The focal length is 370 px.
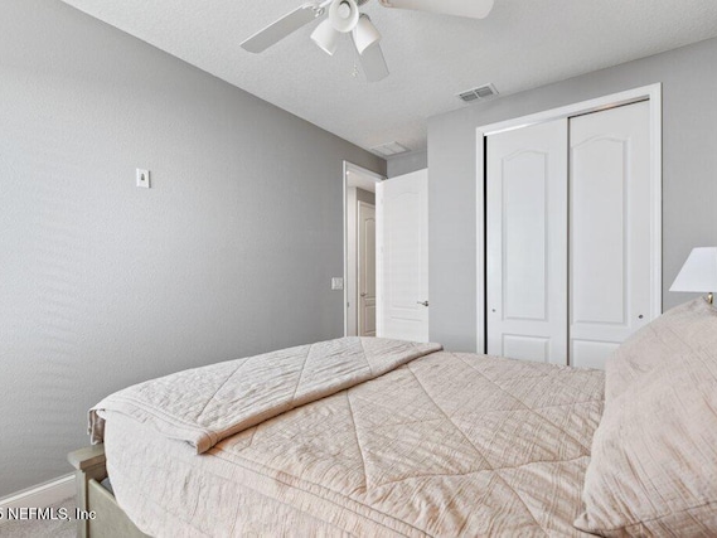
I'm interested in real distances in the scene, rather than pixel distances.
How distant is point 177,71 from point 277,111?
85cm

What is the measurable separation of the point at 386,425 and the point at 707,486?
0.65m

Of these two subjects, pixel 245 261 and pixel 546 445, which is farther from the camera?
pixel 245 261

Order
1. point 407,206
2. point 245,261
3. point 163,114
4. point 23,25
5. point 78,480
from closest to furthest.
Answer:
point 78,480 < point 23,25 < point 163,114 < point 245,261 < point 407,206

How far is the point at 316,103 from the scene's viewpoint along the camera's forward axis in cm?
304

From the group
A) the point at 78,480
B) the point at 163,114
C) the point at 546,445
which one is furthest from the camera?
the point at 163,114

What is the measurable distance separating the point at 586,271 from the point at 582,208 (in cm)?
45

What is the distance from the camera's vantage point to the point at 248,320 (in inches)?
110

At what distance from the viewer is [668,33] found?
2.18 meters

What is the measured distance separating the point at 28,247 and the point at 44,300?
0.86 ft

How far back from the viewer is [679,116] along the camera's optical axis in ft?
7.59

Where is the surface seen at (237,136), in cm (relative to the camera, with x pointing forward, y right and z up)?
(277, -90, 98)

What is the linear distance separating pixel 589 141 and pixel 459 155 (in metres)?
0.94

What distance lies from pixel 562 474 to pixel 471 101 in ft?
9.58

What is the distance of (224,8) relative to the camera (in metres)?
1.93

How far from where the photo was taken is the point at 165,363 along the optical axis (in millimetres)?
2295

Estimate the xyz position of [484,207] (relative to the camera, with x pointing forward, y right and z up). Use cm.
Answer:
(307, 103, 51)

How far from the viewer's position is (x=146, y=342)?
2207mm

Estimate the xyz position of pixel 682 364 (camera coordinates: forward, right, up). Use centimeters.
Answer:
(74, 64, -19)

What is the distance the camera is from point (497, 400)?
3.85 feet

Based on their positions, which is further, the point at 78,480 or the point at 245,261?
the point at 245,261

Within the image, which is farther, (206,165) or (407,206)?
(407,206)

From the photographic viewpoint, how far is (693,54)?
2277 millimetres
